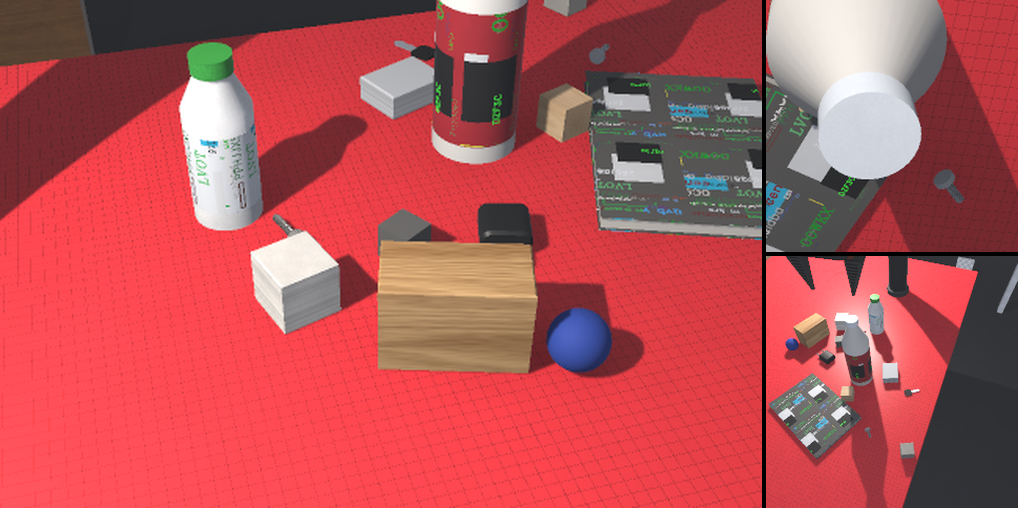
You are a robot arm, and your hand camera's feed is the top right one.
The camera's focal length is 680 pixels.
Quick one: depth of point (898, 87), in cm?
20.2 cm
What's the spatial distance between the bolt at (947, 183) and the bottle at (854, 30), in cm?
25.6 cm
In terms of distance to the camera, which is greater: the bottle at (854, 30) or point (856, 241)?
point (856, 241)
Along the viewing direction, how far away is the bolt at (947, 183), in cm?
46.2 cm
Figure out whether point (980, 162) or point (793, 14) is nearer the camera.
point (793, 14)
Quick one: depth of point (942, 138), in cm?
46.1 cm
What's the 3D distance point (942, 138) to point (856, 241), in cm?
10.3 cm
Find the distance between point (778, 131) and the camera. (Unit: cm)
43.1 cm
